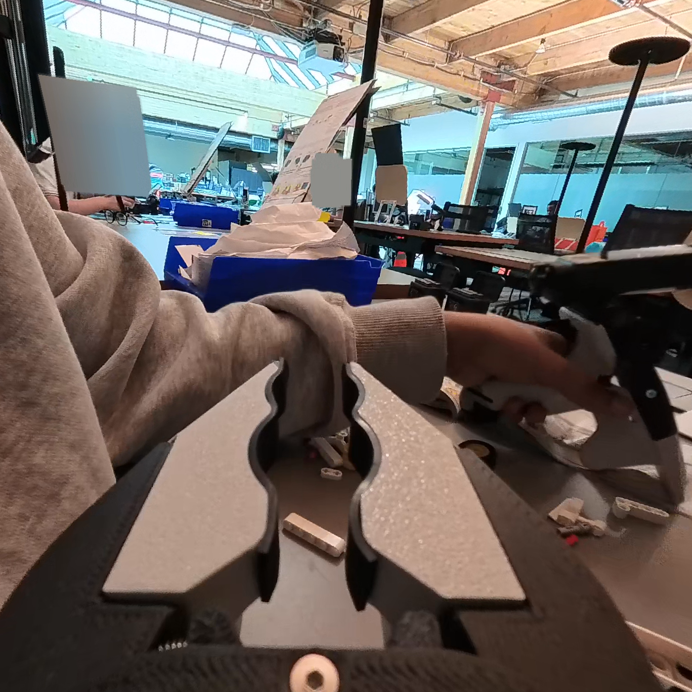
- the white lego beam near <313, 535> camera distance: 21.6 cm
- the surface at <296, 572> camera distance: 19.7 cm
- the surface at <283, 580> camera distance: 19.2 cm
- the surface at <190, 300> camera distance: 28.3 cm
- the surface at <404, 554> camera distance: 6.6 cm
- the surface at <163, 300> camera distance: 27.3 cm
